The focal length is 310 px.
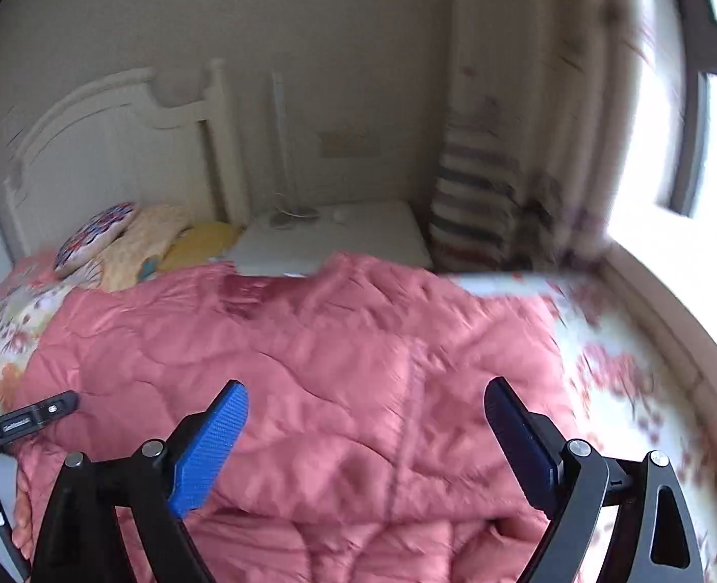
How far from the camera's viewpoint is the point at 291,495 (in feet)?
0.477

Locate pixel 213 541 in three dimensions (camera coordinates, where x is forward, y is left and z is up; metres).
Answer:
(0.123, 0.085, -0.143)

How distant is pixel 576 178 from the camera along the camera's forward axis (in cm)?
31.3

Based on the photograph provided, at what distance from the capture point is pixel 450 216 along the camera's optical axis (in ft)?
2.367

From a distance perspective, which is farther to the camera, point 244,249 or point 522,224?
point 244,249

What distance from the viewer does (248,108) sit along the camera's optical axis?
0.825 m

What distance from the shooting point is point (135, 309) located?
30.6cm

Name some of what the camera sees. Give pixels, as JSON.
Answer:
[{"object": "window", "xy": [712, 176]}]

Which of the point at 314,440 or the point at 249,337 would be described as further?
the point at 249,337

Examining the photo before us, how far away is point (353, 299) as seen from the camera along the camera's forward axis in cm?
30.2

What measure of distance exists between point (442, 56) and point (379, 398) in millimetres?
983

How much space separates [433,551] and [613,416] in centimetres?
19.3

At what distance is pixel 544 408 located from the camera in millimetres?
166

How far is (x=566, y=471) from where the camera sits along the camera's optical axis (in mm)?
59

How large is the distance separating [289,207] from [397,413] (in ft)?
3.015

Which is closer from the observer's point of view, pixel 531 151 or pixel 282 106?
pixel 531 151

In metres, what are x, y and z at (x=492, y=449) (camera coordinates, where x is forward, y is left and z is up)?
(0.166, -0.083, -0.098)

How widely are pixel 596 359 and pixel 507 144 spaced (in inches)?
20.20
